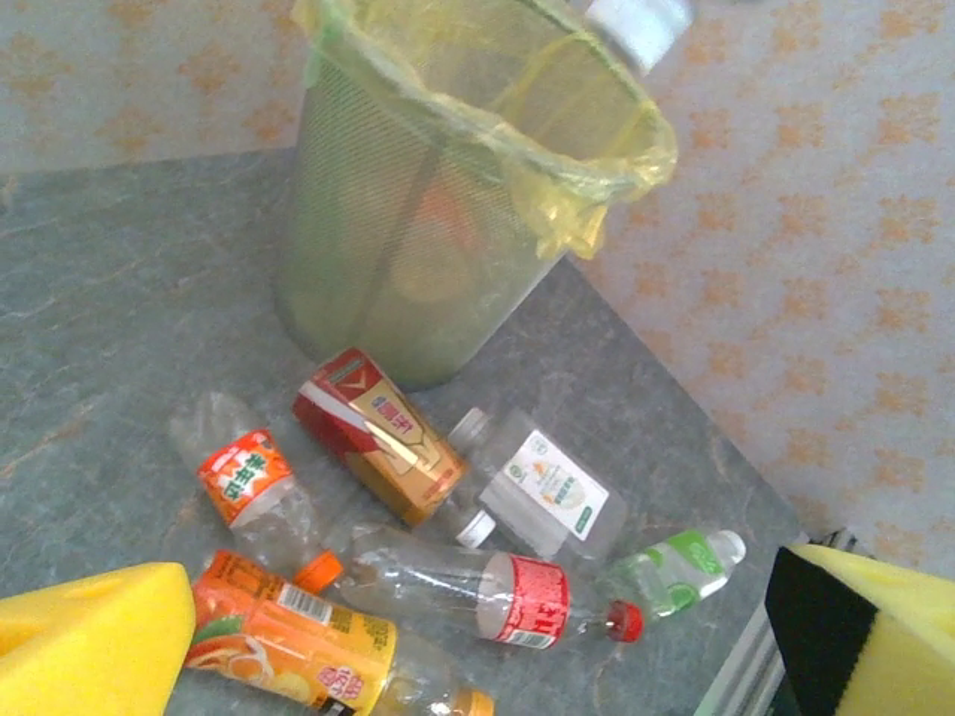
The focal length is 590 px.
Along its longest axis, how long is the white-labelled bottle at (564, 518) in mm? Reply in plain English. That's around 160 millimetres.
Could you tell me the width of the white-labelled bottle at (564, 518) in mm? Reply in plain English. Around 87 millimetres, I'd say.
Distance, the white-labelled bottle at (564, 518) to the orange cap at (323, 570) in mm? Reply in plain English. About 197 millimetres apart.
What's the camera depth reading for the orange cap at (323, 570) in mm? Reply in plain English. The camera is 389 millimetres from the orange cap at (323, 570).
